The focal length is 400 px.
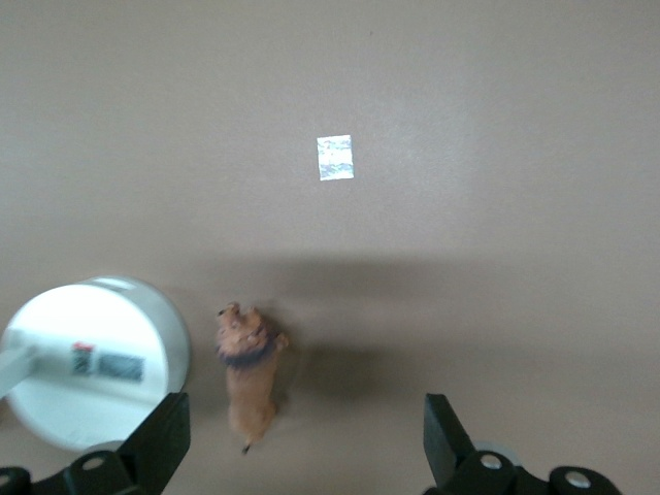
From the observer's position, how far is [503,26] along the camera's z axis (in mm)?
262

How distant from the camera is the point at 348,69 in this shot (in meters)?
0.272

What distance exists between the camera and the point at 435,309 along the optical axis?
287 millimetres

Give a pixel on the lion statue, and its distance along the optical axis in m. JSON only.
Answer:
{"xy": [248, 373], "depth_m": 0.238}

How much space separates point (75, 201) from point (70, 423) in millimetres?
159

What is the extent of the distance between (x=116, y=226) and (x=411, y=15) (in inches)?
10.09

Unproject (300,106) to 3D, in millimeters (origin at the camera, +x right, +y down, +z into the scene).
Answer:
(-23, -101, 277)

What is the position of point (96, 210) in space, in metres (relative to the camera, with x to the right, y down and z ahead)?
(-0.175, -0.030, 0.294)

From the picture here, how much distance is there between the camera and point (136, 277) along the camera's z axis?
29.8 cm

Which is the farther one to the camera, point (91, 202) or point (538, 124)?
point (91, 202)

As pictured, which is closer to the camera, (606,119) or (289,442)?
(606,119)

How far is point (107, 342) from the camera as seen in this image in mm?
274

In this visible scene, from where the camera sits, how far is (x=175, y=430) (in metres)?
0.137

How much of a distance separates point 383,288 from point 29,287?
269 millimetres

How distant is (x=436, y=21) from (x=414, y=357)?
9.17 inches

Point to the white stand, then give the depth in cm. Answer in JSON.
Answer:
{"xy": [93, 375], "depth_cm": 28.1}

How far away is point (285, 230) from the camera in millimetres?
287

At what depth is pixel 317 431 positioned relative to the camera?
11.91 inches
